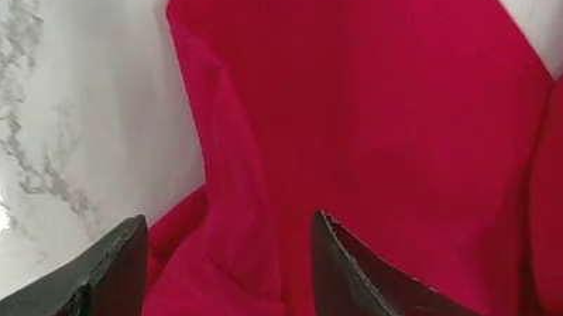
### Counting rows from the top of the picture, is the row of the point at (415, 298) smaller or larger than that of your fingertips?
larger

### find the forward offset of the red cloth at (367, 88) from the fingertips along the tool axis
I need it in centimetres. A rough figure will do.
6

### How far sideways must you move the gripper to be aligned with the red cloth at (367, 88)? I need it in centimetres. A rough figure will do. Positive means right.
+5

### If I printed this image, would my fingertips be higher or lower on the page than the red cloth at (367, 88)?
lower

